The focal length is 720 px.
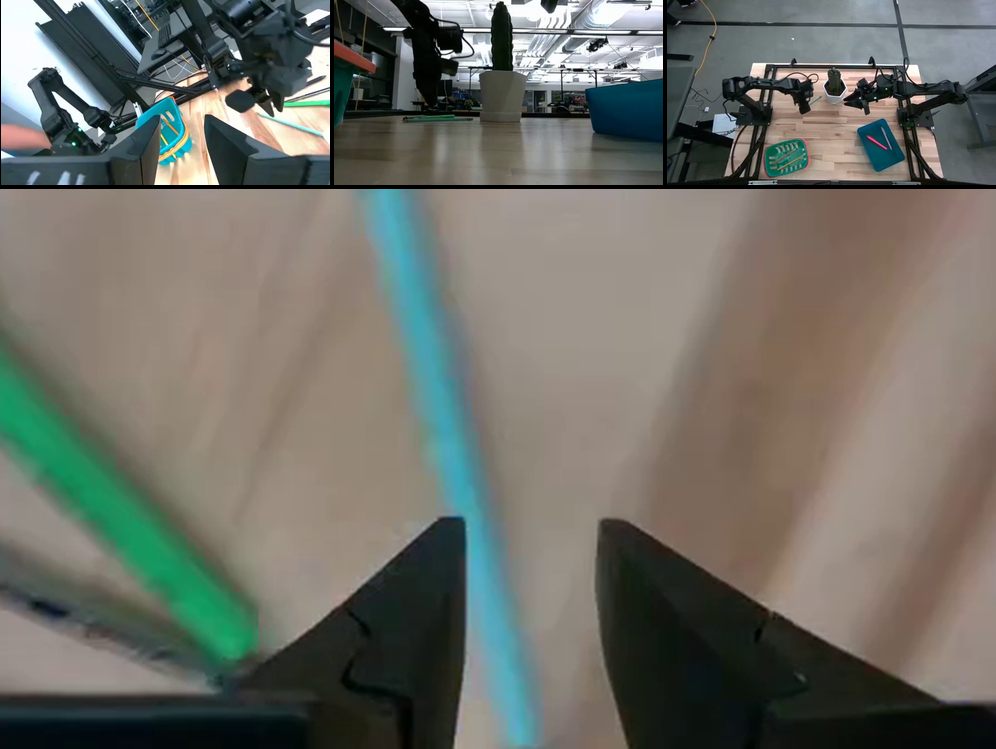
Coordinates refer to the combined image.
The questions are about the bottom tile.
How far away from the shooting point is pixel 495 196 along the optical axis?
0.133 m

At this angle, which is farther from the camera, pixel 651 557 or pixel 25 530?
pixel 25 530

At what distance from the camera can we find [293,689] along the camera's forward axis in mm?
60

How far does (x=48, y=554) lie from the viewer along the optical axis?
0.440 feet

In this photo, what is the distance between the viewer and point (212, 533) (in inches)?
5.47

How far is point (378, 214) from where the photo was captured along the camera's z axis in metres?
0.129

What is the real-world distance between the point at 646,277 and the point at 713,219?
1.8 centimetres

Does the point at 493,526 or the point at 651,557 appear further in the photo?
the point at 493,526

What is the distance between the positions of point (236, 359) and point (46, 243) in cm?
3.8

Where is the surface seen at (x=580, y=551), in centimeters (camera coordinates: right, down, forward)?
(1.7, 1.7, 15.4)

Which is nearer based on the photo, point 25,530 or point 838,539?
point 25,530

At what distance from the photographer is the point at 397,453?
0.141 m

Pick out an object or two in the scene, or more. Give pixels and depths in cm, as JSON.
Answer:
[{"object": "pale blue pen", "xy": [423, 377], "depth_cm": 13.7}]

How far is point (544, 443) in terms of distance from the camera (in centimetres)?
14.7

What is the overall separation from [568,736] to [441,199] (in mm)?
117

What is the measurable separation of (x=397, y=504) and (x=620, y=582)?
63mm

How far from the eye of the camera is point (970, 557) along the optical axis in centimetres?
17.1

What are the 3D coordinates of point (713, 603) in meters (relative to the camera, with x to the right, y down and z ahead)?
(0.023, 0.014, 0.079)
